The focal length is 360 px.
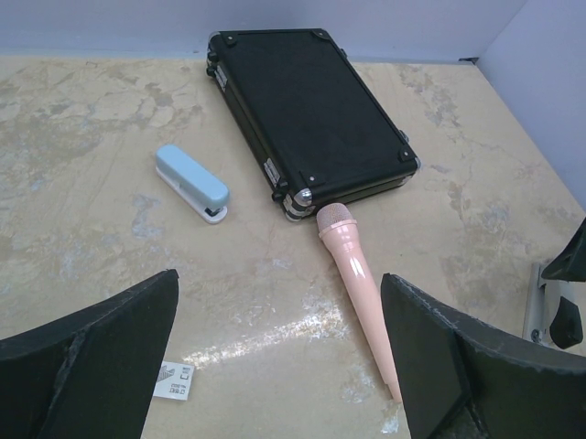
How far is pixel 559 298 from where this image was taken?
1.547ft

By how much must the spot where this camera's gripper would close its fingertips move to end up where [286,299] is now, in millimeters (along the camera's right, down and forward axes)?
(-6, 64, 260)

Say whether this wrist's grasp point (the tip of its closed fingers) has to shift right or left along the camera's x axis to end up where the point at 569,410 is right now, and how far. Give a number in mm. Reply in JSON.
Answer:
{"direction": "right", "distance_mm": 47}

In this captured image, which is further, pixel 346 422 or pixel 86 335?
pixel 346 422

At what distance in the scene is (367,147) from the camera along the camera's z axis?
480mm

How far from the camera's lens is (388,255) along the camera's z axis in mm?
481

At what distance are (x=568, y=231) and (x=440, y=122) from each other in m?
0.30

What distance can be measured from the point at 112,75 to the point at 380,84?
17.71 inches

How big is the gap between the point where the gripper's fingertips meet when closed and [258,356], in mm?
251

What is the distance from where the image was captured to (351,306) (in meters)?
0.43

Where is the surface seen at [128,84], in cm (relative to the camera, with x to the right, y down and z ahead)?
(-23.5, -19.0, 48.8)

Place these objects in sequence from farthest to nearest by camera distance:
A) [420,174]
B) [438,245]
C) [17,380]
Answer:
[420,174]
[438,245]
[17,380]

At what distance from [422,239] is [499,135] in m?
0.35

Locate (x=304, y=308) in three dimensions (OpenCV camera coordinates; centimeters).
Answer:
(0.6, 9.9, 40.9)

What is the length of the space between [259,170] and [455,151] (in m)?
0.37

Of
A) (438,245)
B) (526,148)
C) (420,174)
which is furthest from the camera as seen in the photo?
(526,148)

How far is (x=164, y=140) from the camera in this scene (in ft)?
1.51

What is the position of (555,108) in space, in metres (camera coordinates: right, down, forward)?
(0.524, -0.233, 0.721)

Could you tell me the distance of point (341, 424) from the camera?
0.36 m

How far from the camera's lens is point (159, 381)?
0.32 m

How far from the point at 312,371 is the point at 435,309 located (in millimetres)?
309

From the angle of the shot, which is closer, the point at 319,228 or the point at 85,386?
the point at 85,386

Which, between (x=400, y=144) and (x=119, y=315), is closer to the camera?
(x=119, y=315)

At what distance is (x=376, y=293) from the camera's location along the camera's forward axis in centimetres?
41.2

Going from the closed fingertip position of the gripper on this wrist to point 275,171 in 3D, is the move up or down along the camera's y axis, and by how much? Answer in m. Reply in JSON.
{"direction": "up", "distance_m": 0.087}

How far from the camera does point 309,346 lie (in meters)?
0.39

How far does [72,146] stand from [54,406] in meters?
0.43
